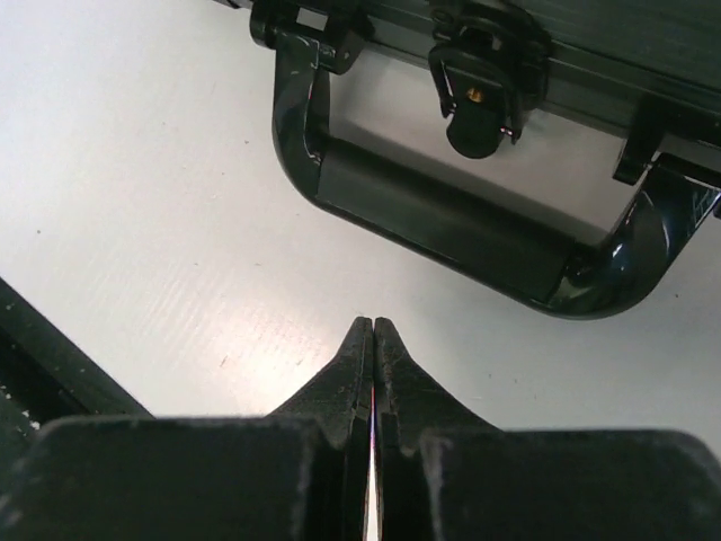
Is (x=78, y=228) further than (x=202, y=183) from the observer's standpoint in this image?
Yes

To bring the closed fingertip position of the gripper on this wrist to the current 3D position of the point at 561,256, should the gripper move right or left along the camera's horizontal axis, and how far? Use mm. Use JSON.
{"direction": "right", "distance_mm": 57}

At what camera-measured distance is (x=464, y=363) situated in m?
0.173

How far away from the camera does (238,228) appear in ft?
0.673

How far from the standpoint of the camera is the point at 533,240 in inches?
5.83

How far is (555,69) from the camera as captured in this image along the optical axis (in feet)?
0.412

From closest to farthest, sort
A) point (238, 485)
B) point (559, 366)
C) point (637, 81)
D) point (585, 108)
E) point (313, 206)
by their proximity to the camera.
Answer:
point (238, 485)
point (637, 81)
point (585, 108)
point (559, 366)
point (313, 206)

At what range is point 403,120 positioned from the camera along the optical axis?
0.604ft

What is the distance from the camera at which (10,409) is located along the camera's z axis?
238 millimetres

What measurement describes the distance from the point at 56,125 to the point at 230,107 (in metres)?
0.096

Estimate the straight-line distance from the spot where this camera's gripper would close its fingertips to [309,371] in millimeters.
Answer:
54

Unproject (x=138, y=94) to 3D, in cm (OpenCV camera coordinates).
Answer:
(-10.1, -8.1, 22.5)

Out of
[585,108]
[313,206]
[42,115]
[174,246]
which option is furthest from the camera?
[42,115]

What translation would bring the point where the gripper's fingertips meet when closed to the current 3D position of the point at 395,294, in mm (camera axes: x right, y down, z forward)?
(9, -8, 33)

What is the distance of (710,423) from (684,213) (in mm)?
73

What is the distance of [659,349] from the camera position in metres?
0.154

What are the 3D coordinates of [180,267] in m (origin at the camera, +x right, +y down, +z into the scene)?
(-0.078, -0.001, 0.213)

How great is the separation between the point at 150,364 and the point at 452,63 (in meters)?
0.175

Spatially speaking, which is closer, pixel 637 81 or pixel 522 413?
pixel 637 81

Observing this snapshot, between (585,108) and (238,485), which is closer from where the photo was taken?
(238,485)

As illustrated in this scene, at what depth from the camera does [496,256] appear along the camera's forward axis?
153 millimetres

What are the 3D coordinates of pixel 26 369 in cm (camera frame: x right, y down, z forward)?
(-16.4, 4.8, 24.2)

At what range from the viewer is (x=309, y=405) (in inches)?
3.22

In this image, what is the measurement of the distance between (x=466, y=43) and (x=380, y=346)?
0.254ft

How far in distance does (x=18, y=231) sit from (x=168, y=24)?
0.411 ft

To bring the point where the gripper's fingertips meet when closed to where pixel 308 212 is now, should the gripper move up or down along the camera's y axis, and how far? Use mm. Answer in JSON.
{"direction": "up", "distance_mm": 40}
